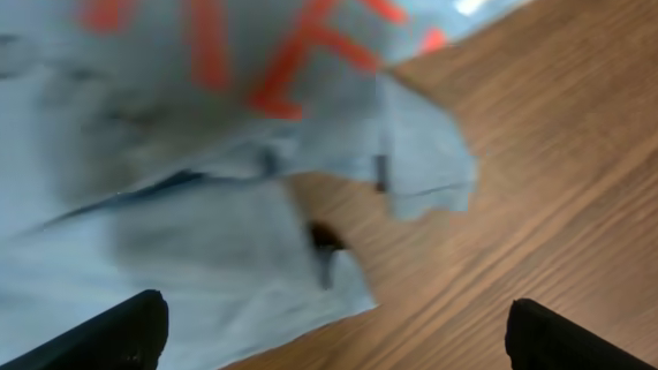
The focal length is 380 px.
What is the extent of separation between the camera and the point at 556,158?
0.179 meters

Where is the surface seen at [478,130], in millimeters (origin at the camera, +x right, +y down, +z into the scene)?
(69, -25, 169)

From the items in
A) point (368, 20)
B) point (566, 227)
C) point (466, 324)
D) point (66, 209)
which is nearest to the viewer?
point (368, 20)

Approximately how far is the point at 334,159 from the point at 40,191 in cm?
12.8

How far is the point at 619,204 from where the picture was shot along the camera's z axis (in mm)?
195

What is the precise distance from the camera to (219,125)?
0.517ft

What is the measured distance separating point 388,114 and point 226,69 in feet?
0.228

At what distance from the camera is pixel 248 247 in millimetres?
185

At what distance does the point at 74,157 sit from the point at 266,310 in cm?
11.7

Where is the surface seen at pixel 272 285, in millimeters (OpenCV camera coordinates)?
(-29, 52, 197)

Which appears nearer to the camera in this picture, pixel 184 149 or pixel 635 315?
pixel 184 149

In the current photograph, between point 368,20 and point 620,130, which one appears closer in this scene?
point 368,20

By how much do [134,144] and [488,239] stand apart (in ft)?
0.579

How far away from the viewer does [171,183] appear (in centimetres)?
16.7

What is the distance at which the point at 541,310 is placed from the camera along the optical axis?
83 mm

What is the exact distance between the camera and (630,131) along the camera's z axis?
0.177 metres

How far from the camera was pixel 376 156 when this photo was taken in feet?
0.558

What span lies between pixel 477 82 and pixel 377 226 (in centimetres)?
8.1

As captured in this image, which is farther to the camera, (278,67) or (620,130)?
(620,130)

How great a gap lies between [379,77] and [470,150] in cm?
5.7

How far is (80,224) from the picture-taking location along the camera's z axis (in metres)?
0.171

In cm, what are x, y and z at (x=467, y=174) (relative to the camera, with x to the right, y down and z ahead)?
(6.7, -0.5, 17.9)

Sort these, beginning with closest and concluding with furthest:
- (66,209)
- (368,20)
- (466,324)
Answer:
(368,20) → (66,209) → (466,324)
